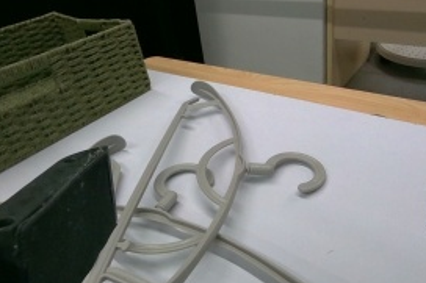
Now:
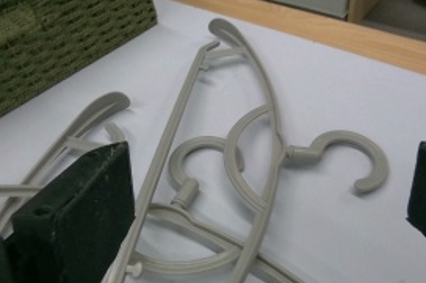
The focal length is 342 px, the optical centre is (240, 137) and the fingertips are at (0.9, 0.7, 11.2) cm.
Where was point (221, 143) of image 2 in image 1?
[196, 167]
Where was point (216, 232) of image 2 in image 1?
[187, 224]
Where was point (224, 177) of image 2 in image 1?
[197, 190]
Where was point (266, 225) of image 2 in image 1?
[224, 216]
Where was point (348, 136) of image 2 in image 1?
[296, 156]
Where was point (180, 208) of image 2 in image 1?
[161, 210]
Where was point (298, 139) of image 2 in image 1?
[256, 160]
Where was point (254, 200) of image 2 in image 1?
[218, 200]
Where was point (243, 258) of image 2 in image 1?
[204, 238]
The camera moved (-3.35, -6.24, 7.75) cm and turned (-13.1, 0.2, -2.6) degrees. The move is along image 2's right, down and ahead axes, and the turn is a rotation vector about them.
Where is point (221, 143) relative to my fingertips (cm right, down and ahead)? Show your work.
In image 1: (196, 167)
Lens distortion: small
With the camera's turn undone = (196, 167) rotated by (13.1, -0.2, 2.6) degrees = (195, 86)
Shift in y = 86 − 143 = -57 px
Pixels from centre = 86 − 137 = -51 px
Depth = (focal length × move down − pixels from centre × move ahead) / shift = (342 × (-6.24) − (-51) × 7.75) / (-57) = (-2134.08 − (-395.25)) / (-57) = -1738.83 / (-57) = 30.5 cm
Right of the camera = (x − centre x) × depth / focal length = (221 − 240) × 30.5 / 342 = -1.7 cm
Down from the camera = (y − centre y) × depth / focal length = (143 − 137) × 30.5 / 342 = 0.5 cm
From the fingertips = (right, down, depth) − fingertips = (-1.7, 0.5, 30.5) − (0.9, 0.7, 11.2) = (-2.6, -0.2, 19.3) cm
Is that point where the fingertips would close? no
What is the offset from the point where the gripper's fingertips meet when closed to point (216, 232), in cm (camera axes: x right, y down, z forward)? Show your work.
In image 1: (187, 224)
Lens distortion: small
With the camera's turn undone = (187, 224) rotated by (13.1, -0.2, 2.6) degrees = (185, 142)
Shift in y = 142 − 232 = -90 px
Pixels from centre = 142 − 137 = 5 px
Depth = (focal length × move down − pixels from centre × move ahead) / shift = (342 × (-6.24) − 5 × 7.75) / (-90) = (-2134.08 − 38.75) / (-90) = -2172.83 / (-90) = 24.1 cm
Right of the camera = (x − centre x) × depth / focal length = (216 − 240) × 24.1 / 342 = -1.7 cm
Down from the camera = (y − centre y) × depth / focal length = (232 − 137) × 24.1 / 342 = 6.7 cm
From the fingertips = (right, down, depth) − fingertips = (-1.7, 6.7, 24.1) − (0.9, 0.7, 11.2) = (-2.6, 6.0, 12.9) cm
Is that point where the fingertips would close? no
